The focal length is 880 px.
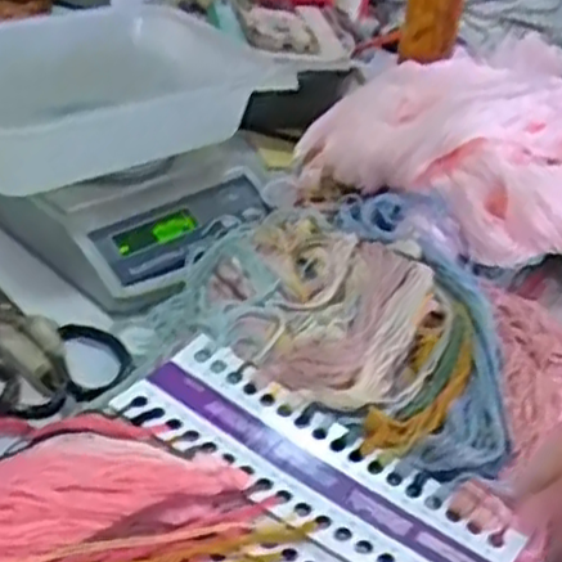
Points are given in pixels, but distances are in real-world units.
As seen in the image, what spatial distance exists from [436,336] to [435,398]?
0.190 feet

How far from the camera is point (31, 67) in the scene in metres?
0.776

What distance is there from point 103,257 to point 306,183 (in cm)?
22.3

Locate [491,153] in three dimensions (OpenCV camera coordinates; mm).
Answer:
(173, -105, 714)

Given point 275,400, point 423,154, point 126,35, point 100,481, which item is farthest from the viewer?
point 126,35

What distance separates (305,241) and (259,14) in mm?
369

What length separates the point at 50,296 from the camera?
2.419 ft

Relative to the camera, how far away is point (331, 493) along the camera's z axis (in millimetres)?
494

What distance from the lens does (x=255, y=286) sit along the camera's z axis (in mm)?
651

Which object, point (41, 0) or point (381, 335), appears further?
point (41, 0)

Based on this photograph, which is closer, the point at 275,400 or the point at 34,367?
the point at 275,400

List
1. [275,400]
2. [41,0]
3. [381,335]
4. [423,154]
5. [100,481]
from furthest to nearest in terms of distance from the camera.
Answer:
[41,0]
[423,154]
[381,335]
[275,400]
[100,481]

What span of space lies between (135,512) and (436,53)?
0.735 m

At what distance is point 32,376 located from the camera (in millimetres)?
607

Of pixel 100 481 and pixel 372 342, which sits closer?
pixel 100 481

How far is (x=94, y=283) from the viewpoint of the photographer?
0.689m

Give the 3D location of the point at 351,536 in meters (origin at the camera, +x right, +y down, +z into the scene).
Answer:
(0.038, 0.137, 0.467)

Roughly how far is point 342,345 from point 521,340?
0.162m

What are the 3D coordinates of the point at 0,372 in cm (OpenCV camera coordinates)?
(-19.7, 6.5, 63.2)

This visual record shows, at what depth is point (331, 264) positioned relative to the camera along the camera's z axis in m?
0.658

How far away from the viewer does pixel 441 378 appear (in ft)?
1.887

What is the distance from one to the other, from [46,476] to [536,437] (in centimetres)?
31.3

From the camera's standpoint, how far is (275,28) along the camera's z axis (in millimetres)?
940
